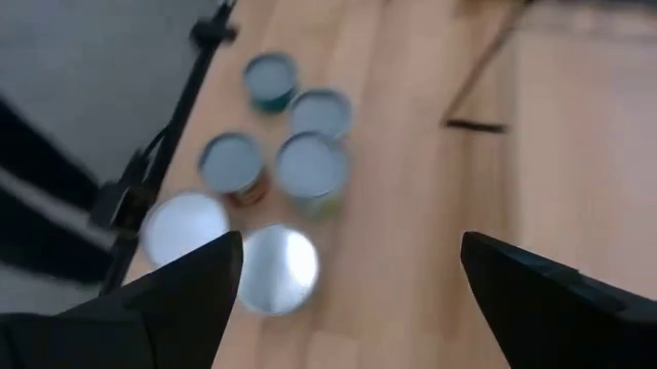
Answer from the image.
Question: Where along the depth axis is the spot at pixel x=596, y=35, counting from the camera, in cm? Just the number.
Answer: 25

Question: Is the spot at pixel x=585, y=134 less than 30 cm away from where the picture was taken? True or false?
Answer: True

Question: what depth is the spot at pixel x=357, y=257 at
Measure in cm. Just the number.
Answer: 34

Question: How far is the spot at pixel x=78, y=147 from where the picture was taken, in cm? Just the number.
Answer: 125

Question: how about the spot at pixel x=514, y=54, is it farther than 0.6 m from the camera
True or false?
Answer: False

